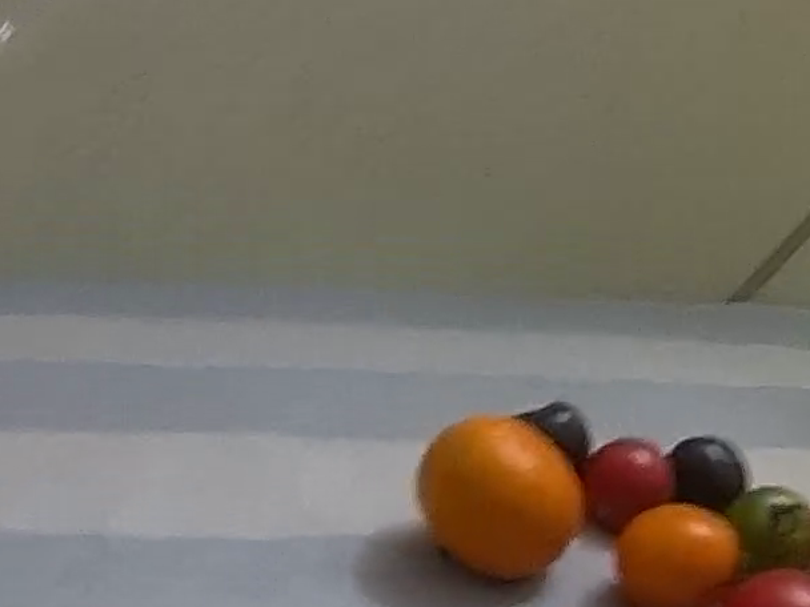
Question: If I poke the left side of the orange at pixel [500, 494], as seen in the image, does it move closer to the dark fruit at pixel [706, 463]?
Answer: Yes.

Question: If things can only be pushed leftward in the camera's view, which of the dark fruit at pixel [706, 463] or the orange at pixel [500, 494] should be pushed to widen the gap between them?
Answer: The orange.

